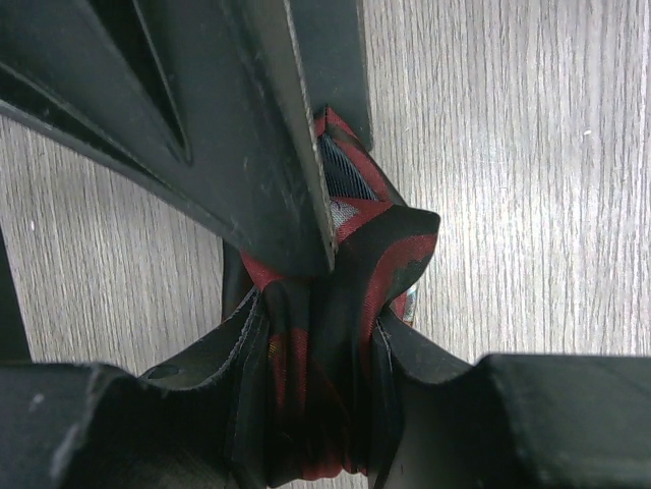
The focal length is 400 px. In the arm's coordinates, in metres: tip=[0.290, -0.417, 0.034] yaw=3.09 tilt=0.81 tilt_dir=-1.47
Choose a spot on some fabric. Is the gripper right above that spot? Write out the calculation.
Fabric: at (321, 316)
Where the gripper would land: (317, 295)
Offset right in the picture ~ 0.008 m
Offset up in the picture ~ 0.002 m
Picture right, in the arm's axes = (cos(yaw), sin(yaw)) = (cos(3.09), sin(3.09)) = (-0.999, 0.052)
Picture up, in the arm's axes = (-sin(yaw), cos(yaw)) = (-0.052, -0.999)
Move = offset right * picture right + offset up * picture up = 0.008 * (-0.999, 0.052) + 0.002 * (-0.052, -0.999) = (-0.008, -0.002) m
New position = tip + move = (0.290, -0.417) + (-0.008, -0.002) = (0.282, -0.419) m
Length of the move = sqrt((-0.008)**2 + (-0.002)**2) = 0.008 m
Lined up (within 0.02 m)? 0.008 < 0.02, so yes
